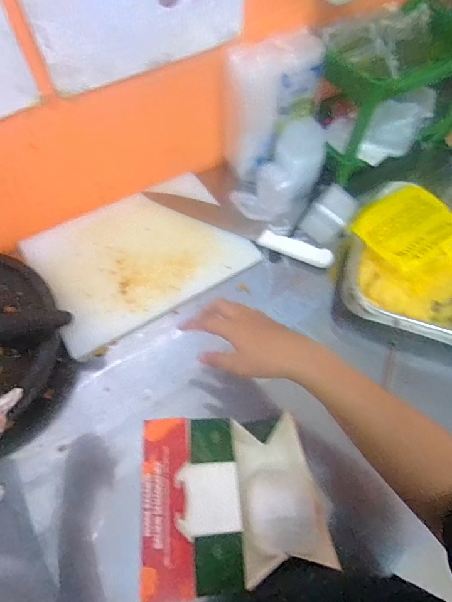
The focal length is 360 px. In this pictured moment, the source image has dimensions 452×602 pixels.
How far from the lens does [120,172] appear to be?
0.650 m

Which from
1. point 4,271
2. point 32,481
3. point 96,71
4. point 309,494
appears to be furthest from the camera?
point 32,481

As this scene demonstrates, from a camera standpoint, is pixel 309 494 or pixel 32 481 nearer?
pixel 309 494

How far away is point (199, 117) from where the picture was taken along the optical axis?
2.119ft

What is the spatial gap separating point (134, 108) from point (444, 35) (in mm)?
633

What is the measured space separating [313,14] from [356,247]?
0.405m

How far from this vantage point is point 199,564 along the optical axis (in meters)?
0.374

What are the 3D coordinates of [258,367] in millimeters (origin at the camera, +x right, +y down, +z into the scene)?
(35, 72, 391)

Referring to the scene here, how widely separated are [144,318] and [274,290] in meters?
0.219

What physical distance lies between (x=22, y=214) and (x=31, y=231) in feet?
0.120

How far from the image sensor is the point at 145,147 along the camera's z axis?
644 millimetres

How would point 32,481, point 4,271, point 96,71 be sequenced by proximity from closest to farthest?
point 96,71, point 4,271, point 32,481

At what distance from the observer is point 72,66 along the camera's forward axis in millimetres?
468

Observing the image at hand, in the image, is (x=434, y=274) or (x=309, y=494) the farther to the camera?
(x=434, y=274)

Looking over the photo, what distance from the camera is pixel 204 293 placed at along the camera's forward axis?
59.6 centimetres

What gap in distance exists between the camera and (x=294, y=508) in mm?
420

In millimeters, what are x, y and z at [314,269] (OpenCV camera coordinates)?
(154, -54, 633)

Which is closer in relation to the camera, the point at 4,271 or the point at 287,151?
the point at 4,271

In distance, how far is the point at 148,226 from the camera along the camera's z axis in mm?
645

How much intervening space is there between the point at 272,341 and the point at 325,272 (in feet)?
0.926

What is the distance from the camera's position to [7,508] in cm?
57.4

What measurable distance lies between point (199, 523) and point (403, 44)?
85.6cm

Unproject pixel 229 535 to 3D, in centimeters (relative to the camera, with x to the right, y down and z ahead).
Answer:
(0.4, 25.5, 39.4)
